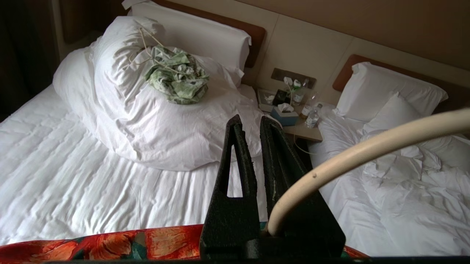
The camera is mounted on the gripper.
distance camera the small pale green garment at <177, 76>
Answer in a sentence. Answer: Its depth is about 0.97 metres.
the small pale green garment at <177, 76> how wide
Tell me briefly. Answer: 0.28 metres, roughly.
